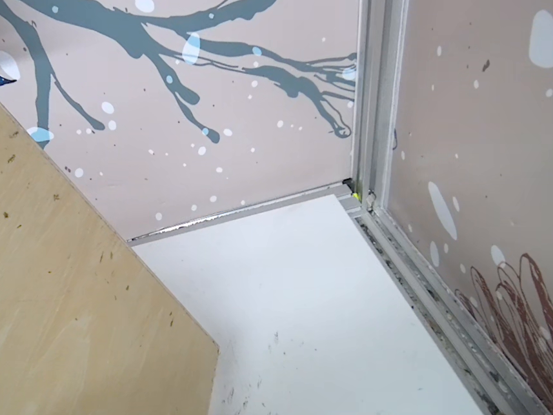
At what distance from the camera does the surface at 177,178 appear? Use a full sentence.
The distance between the lens and the surface at 177,178 is 57.3 cm.
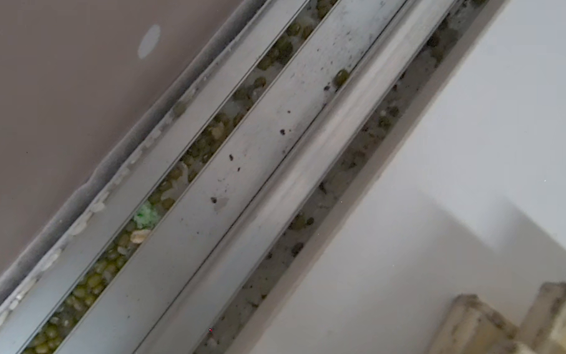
At what distance from the camera does the surface at 465,192 appear? Use a full sentence.
The distance between the lens and the surface at 465,192 is 12.0 cm.
